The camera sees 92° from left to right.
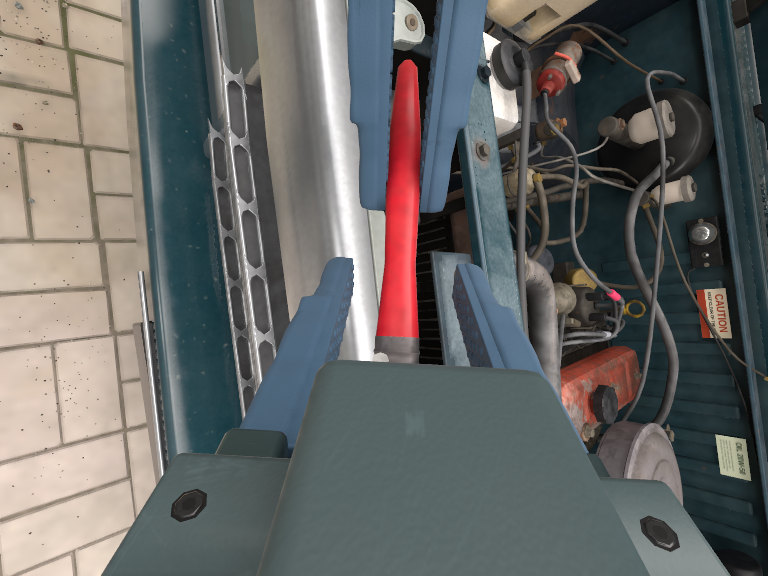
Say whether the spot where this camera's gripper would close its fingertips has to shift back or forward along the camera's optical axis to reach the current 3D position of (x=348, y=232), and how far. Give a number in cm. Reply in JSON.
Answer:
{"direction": "forward", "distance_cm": 10.2}

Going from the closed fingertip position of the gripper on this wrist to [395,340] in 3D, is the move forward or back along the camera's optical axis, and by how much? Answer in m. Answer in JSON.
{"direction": "back", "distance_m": 0.022}

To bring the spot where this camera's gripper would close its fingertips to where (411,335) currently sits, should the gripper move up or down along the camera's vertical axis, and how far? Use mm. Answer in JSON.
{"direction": "down", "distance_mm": 23}

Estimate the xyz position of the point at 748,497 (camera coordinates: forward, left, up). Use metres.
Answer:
(0.821, -0.801, -0.461)

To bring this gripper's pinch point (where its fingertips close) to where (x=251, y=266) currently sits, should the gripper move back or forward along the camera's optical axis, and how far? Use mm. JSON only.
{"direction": "forward", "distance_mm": 165}

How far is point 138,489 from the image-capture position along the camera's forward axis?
2.910 ft

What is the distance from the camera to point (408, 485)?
0.113ft

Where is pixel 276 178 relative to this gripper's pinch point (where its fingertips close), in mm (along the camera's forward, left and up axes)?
(131, 95, 83)

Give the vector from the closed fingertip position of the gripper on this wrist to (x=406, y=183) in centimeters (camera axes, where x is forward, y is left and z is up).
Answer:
(-1.2, -0.1, 3.9)

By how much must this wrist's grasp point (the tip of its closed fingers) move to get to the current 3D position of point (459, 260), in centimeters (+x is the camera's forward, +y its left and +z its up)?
(15.6, -5.7, 1.9)

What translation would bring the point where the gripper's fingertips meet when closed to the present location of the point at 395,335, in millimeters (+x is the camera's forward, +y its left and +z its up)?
(-22, 4, -23)

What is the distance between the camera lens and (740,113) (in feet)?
2.580

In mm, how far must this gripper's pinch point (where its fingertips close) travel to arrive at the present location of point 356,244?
112

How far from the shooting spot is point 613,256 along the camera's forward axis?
3.246 feet

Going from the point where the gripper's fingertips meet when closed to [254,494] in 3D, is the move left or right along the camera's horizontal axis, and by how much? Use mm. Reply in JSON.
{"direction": "left", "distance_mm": 28}

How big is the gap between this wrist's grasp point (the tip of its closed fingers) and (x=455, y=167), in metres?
0.230

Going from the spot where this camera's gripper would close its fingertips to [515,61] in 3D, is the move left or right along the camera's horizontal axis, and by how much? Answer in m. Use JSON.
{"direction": "right", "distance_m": 0.134}

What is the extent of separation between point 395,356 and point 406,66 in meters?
0.128
